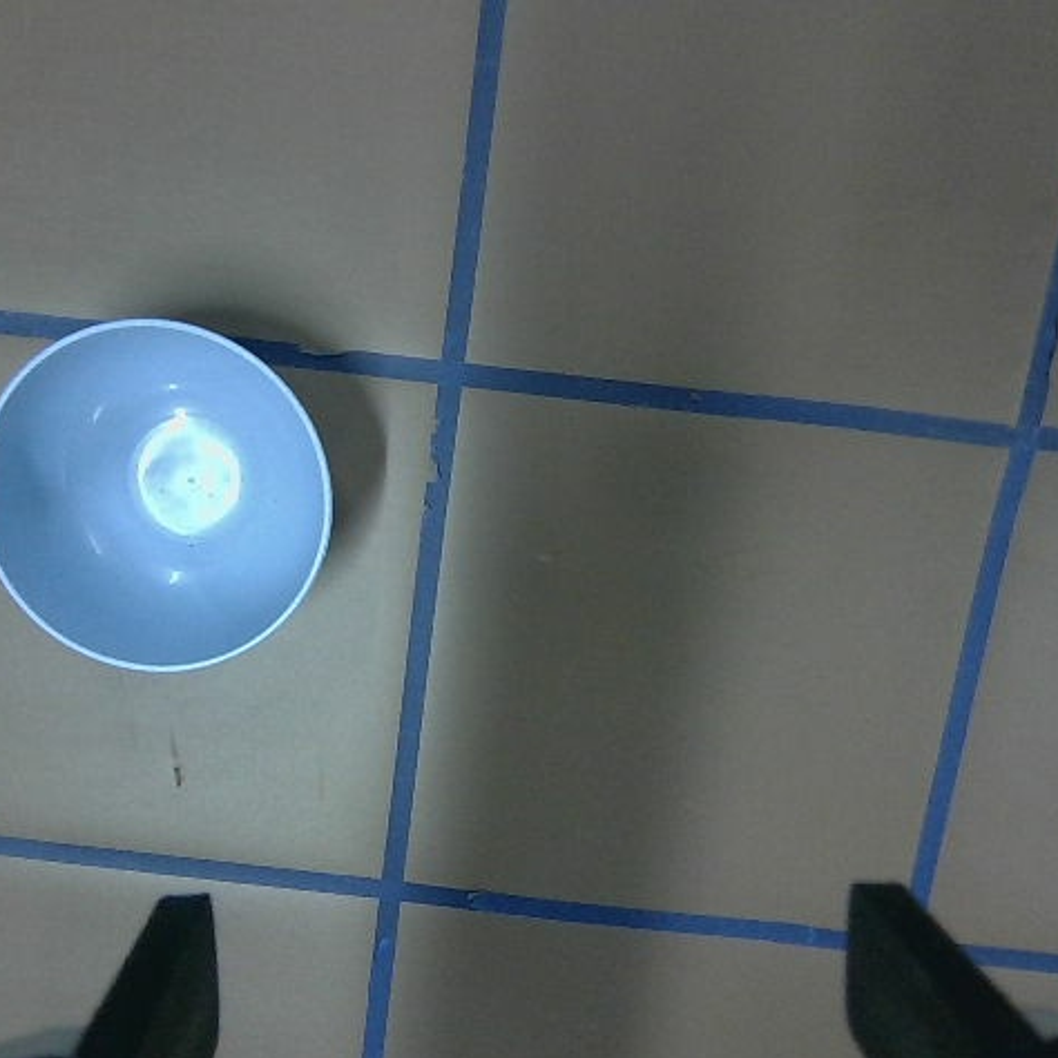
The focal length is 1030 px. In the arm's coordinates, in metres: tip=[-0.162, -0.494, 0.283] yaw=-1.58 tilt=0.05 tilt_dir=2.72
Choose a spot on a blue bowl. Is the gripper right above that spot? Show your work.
Blue bowl: at (157, 492)
Spot straight below the gripper: (489, 567)
Gap right in the picture ≈ -0.139 m
Gap up in the picture ≈ 0.036 m
Picture right, in the arm's axes = (cos(yaw), sin(yaw)) = (cos(-1.58), sin(-1.58)) = (-0.009, -1.000)
Picture up, in the arm's axes = (-sin(yaw), cos(yaw)) = (1.000, -0.009)
Move = gap right × picture right + gap up × picture up = -0.139 × (-0.009, -1.000) + 0.036 × (1.000, -0.009) = (0.037, 0.139) m
New position = tip + move = (-0.162, -0.494) + (0.037, 0.139) = (-0.125, -0.355) m
Length of the move = √(0.037² + 0.139²) = 0.144 m
Lined up (within 0.02 m)? 0.144 ≥ 0.02, so no
